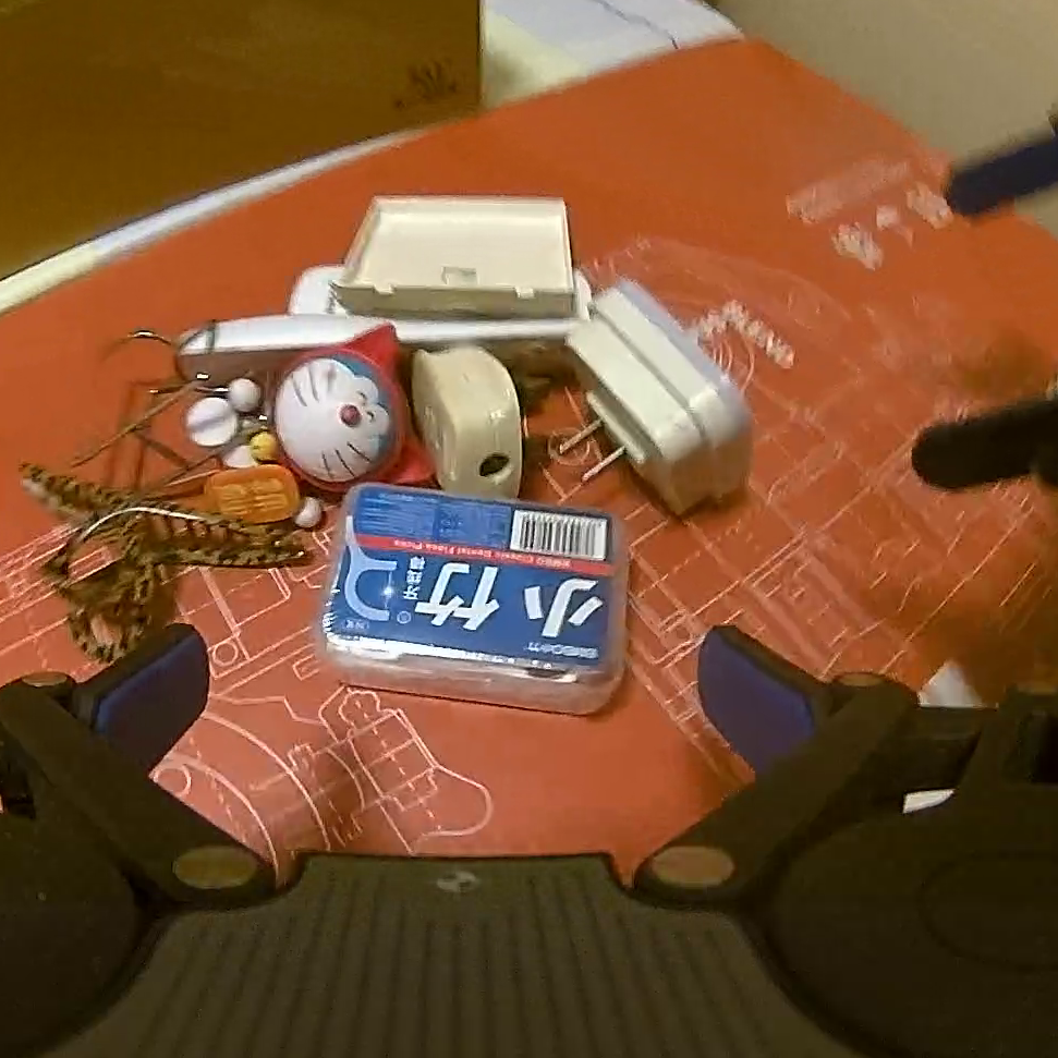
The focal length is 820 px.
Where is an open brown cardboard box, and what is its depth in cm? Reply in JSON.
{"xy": [129, 72], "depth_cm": 30.0}
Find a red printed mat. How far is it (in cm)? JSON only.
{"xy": [859, 355], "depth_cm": 31.0}
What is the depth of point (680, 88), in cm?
43.6
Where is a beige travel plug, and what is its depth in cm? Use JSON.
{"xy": [466, 421], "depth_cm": 23.6}
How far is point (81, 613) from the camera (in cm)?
24.0
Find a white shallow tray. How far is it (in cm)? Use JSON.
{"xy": [461, 257], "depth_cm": 32.5}
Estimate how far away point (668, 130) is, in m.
0.408
